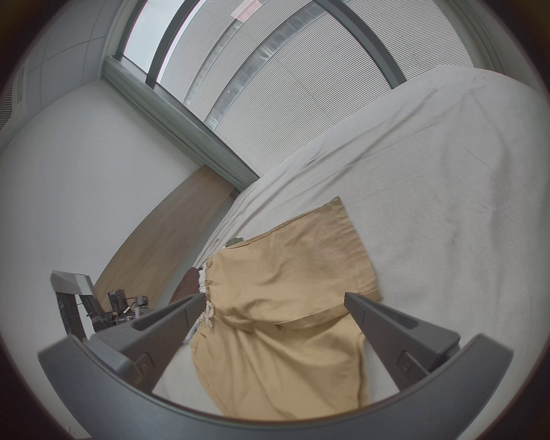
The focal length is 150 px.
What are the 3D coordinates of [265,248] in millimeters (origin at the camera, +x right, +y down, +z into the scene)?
(-25, 75, 396)

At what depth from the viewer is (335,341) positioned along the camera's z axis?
0.122 meters

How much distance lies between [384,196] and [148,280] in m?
1.186

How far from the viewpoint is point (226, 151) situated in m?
1.216

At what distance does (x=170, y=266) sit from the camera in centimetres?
85.2

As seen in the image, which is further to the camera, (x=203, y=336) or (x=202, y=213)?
(x=202, y=213)

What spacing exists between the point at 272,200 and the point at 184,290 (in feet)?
1.811

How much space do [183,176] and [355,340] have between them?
1532mm

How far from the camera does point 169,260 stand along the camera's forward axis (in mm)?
860

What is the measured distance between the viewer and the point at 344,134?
549 mm

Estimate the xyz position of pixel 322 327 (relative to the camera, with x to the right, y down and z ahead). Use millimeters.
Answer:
(58, 129, 151)

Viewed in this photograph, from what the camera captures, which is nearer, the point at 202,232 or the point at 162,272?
the point at 162,272

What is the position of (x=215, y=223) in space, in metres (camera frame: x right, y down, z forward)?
(-0.518, 0.027, 1.258)

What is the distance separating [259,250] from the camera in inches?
16.10

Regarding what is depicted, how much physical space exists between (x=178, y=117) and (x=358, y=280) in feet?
5.185

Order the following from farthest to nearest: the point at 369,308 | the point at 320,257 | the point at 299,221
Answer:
the point at 299,221 > the point at 320,257 > the point at 369,308

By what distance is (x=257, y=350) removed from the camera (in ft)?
0.618

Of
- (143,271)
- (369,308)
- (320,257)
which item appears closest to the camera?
(369,308)

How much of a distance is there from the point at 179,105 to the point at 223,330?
5.674ft

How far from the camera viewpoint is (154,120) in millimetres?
1014

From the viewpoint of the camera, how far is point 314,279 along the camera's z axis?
0.731 feet

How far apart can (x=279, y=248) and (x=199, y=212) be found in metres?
1.012

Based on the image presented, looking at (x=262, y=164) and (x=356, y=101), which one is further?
(x=262, y=164)
